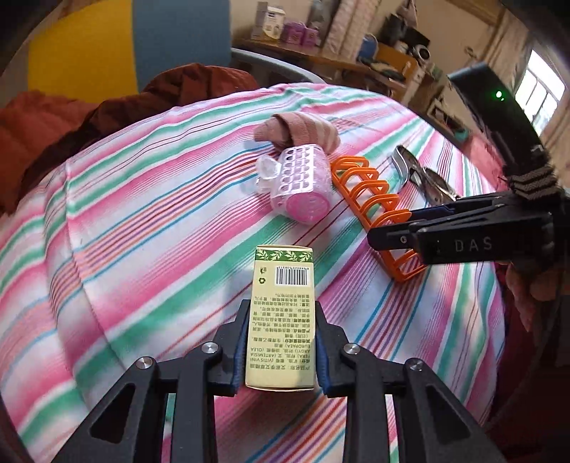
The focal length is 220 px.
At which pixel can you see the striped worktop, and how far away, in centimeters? (142,220), 13.7cm
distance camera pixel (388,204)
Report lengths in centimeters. 16.7cm.
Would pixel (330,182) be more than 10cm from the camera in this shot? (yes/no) Yes.
